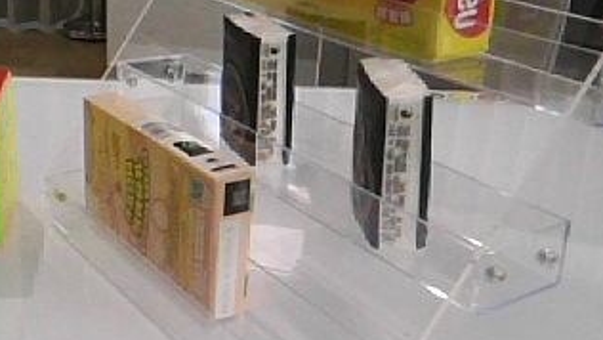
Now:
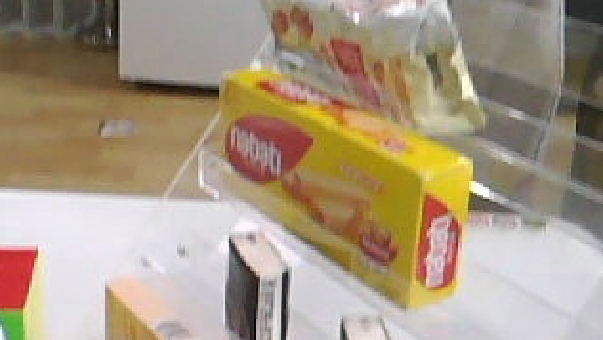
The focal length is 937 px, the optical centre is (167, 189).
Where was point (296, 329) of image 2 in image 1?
[303, 124]
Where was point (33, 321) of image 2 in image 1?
[3, 140]
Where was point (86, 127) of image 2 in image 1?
hidden
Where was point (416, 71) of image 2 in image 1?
out of view
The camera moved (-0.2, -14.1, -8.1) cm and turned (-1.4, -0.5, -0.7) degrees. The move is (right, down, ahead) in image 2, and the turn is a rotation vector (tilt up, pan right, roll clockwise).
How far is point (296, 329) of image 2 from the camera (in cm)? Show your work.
Same point in image 1: (303, 124)
Lens distortion: small
Without the rotation = (303, 124) rotated by (1.4, 0.5, 0.7) degrees = (313, 103)
Parallax in y = 103 - 329 = -226 px
Pixels from centre = 103 - 189 = -86 px
Depth = (focal length * move down - pixels from centre * move ahead) / parallax = (937 * (-14.1) - (-86) * (-8.1)) / (-226) = (-13211.7 - 696.6) / (-226) = -13908.3 / (-226) = 61.5 cm
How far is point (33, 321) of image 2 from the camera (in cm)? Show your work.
Same point in image 1: (3, 140)
Lens distortion: small
Without the rotation = (3, 140) rotated by (1.4, 0.5, 0.7) degrees = (12, 115)
Parallax in y = 115 - 321 = -206 px
Pixels from centre = 115 - 189 = -74 px
Depth = (focal length * move down - pixels from centre * move ahead) / parallax = (937 * (-14.1) - (-74) * (-8.1)) / (-206) = (-13211.7 - 599.4) / (-206) = -13811.1 / (-206) = 67.0 cm
